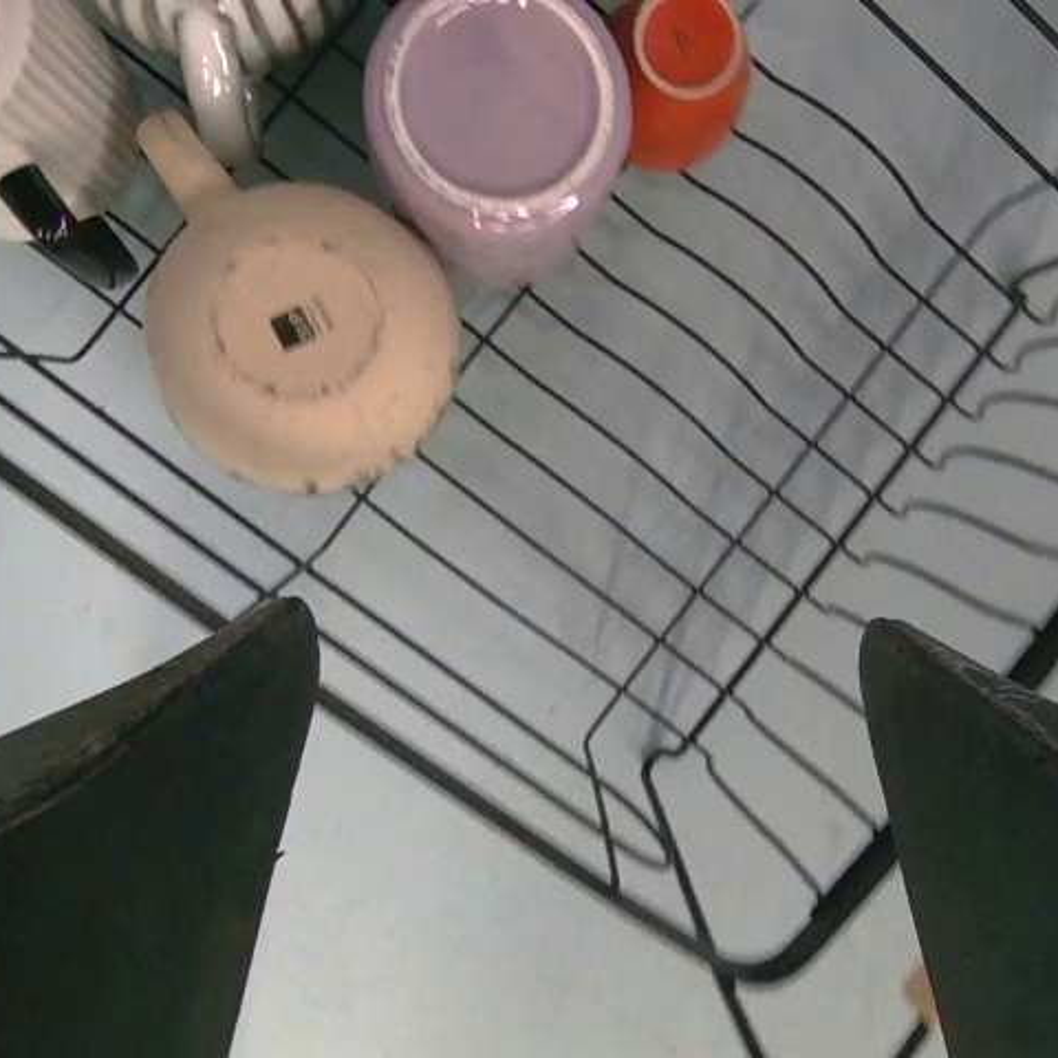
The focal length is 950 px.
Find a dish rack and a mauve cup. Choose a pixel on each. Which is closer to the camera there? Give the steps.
Dish rack: at (832, 413), depth: about 41.5 cm
Mauve cup: at (501, 109), depth: about 29.0 cm
Depths: 29.0 < 41.5
Answer: mauve cup
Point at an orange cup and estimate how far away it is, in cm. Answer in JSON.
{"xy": [682, 76], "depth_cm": 32.9}
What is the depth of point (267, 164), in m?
0.367
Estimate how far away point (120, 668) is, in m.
0.390
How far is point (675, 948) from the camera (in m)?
0.433
